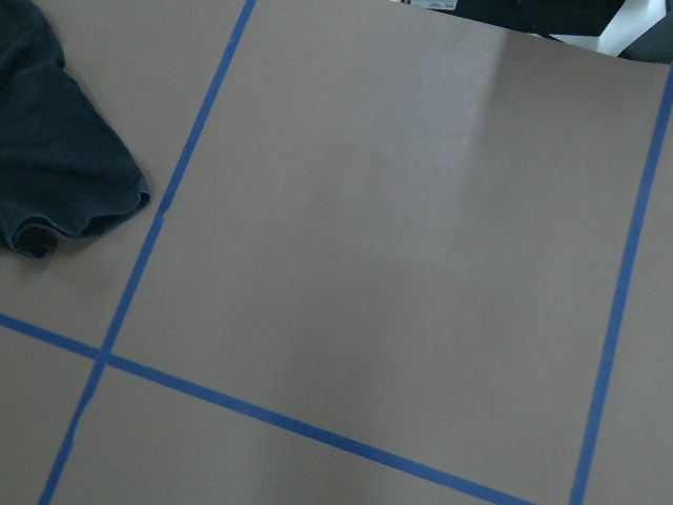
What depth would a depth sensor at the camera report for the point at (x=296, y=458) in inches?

14.6

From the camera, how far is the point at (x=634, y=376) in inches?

14.4

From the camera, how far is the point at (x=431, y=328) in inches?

15.2

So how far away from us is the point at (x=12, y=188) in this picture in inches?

16.7

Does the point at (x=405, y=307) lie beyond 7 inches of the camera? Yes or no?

Yes

